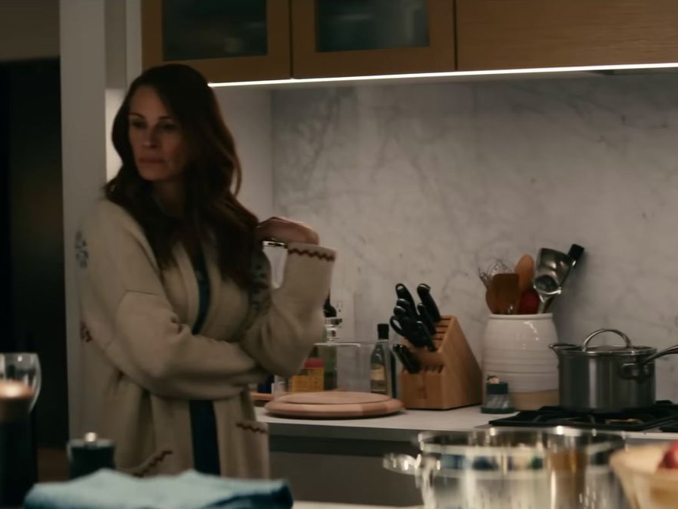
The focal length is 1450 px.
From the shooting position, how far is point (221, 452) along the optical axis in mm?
2908

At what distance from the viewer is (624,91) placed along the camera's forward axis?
3.64 m

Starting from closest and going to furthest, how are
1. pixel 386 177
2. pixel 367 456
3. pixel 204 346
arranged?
pixel 204 346, pixel 367 456, pixel 386 177

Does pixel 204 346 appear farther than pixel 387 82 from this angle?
No

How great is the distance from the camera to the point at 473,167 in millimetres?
3805

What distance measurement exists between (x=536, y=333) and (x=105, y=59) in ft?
4.12

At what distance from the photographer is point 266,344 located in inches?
114

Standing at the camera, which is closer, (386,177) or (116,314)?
(116,314)

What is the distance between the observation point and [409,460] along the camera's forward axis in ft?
5.41

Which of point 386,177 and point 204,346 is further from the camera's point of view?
point 386,177

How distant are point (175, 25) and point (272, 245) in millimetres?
854

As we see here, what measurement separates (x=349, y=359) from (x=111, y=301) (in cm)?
118

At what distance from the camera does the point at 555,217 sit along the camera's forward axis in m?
3.72

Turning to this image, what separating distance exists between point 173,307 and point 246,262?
0.17m

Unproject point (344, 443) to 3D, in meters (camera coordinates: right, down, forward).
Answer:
(0.01, 0.44, 3.34)

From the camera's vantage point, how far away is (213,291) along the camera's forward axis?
290cm

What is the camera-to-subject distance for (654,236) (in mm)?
3626

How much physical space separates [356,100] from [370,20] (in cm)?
53

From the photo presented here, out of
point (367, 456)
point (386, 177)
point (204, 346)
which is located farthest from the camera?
point (386, 177)

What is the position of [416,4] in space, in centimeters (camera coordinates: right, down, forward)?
(18, -59, 340)

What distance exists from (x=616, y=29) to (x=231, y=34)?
0.95 m

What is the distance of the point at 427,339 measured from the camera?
359 cm

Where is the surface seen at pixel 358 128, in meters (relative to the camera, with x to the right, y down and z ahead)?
(0.05, -0.34, 3.94)
